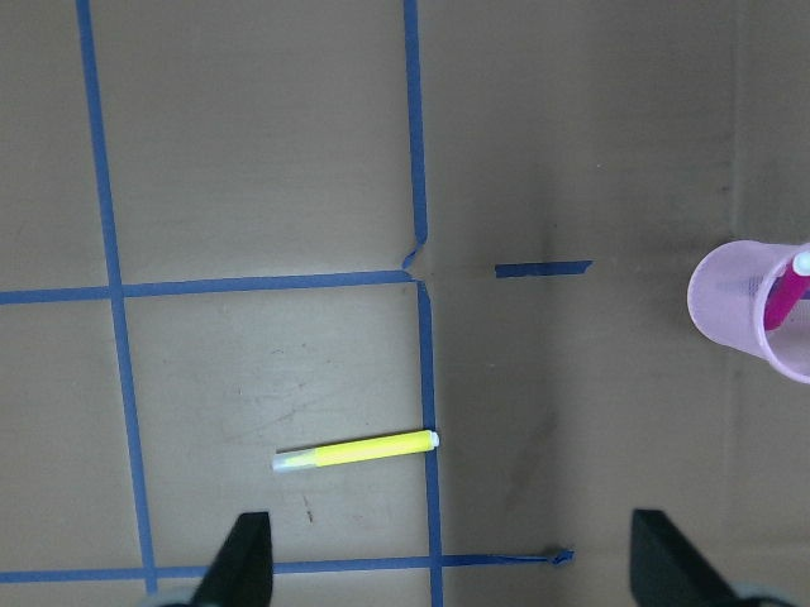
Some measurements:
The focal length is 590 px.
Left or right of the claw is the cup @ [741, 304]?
right
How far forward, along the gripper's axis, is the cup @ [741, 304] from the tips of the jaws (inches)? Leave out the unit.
8.6
